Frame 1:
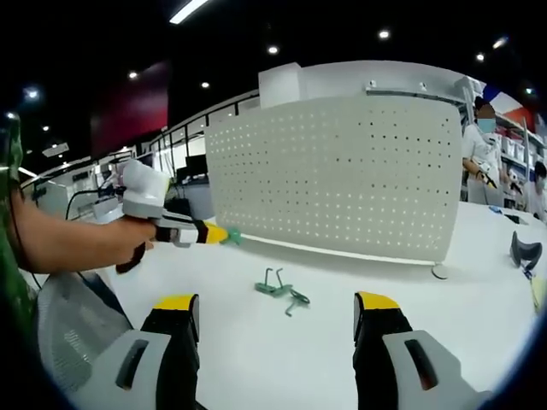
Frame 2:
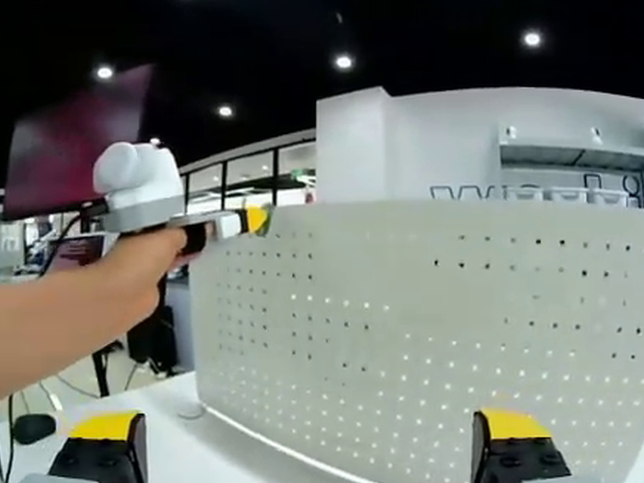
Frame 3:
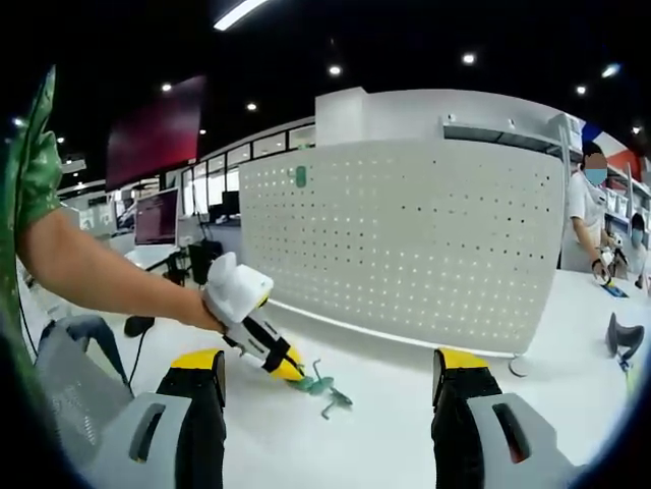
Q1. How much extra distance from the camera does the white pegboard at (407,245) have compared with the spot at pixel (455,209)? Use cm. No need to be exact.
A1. 5 cm

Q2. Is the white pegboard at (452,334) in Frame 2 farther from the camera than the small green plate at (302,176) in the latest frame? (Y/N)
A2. N

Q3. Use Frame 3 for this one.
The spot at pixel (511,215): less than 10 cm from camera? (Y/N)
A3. N

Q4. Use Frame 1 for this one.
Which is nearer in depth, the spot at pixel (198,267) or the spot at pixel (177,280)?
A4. The spot at pixel (177,280)

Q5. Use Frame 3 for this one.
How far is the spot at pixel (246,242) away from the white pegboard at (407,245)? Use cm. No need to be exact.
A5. 42 cm

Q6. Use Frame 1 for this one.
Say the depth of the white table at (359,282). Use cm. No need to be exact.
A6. 32 cm

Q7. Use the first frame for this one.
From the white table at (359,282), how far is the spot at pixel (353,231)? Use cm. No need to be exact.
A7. 12 cm

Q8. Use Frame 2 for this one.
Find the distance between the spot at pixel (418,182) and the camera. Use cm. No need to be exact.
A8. 274 cm

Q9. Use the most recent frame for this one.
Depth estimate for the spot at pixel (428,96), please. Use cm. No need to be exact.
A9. 204 cm

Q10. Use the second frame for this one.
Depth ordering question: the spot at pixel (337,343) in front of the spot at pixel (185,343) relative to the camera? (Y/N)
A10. Y

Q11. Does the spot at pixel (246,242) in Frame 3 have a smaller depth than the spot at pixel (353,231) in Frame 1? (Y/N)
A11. N

